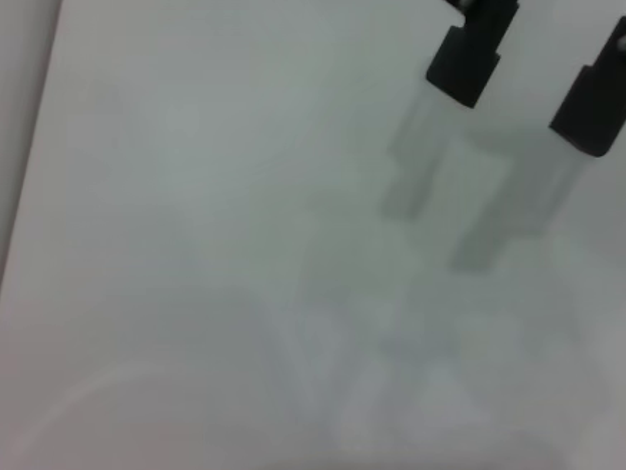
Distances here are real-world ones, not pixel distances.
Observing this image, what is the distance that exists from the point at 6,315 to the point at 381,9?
0.218 m

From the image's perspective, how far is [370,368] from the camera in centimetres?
33.7

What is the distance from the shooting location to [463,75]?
30.1 cm

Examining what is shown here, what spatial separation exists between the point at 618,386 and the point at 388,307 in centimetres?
8.9

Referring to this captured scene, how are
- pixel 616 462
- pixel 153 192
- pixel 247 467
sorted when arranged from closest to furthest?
pixel 616 462
pixel 247 467
pixel 153 192

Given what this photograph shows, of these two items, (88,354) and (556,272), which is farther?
(88,354)

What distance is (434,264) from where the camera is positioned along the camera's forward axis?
0.342 metres

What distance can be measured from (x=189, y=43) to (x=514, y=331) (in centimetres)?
20.7

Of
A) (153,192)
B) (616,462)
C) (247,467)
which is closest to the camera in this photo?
(616,462)

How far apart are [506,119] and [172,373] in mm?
172

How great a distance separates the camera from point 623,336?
1.021 ft

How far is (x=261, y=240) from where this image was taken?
37.1 cm

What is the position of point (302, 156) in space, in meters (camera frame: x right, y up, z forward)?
(-0.004, 0.034, 0.377)

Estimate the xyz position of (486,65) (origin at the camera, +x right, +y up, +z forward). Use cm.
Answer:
(6.0, 5.9, 30.1)

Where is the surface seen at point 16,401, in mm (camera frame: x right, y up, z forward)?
(-128, -72, 385)

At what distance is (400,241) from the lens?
0.350m

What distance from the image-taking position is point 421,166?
35.7 cm

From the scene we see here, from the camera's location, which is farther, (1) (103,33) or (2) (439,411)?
(1) (103,33)

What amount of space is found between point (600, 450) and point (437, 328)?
2.82 inches

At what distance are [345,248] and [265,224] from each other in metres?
0.039

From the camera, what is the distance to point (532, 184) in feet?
1.114

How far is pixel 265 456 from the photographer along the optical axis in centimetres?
34.0
